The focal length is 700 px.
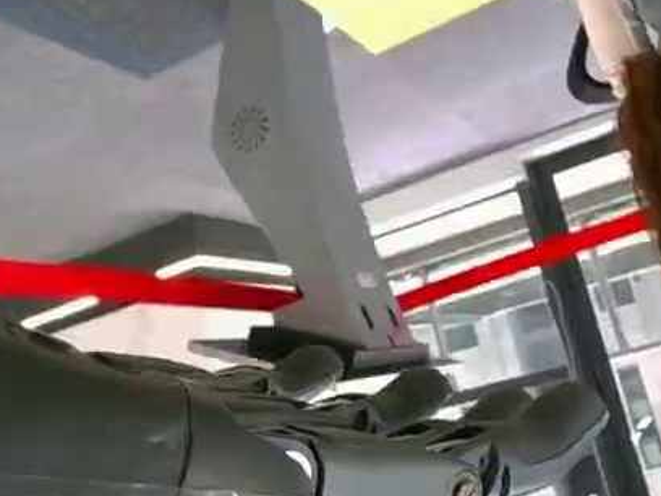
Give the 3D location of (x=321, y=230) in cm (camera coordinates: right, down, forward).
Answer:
(-1.2, -3.3, 132.1)

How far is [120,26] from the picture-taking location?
2.02 m

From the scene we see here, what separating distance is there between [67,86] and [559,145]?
2398 mm

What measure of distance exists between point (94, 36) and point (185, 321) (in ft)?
5.95

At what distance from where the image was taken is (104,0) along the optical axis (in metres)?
1.90

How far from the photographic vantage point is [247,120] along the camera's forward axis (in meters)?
1.46

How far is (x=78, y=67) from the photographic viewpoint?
7.179 ft

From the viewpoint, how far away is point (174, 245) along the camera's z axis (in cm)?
379.1

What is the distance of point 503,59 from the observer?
103.25 inches

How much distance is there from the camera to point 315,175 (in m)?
1.38

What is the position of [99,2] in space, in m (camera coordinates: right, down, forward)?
(-0.603, -0.651, 1.906)

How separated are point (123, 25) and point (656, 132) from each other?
165.0 centimetres

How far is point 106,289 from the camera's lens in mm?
1174

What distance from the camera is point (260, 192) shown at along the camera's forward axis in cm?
142.1

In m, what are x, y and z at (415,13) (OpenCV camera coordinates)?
(0.082, -0.222, 0.653)
